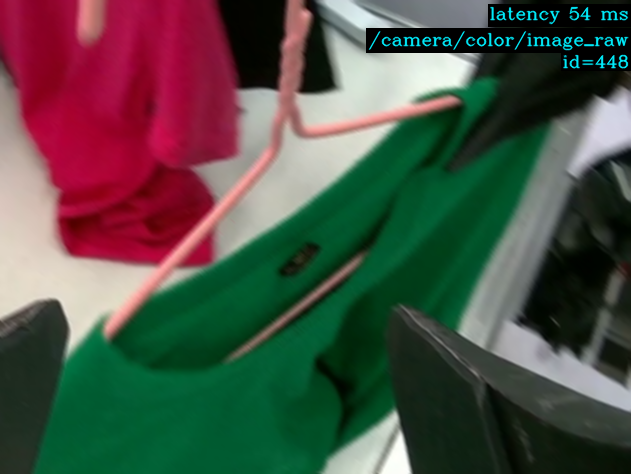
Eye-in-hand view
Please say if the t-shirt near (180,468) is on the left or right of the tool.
left
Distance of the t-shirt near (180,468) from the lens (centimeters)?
28.8
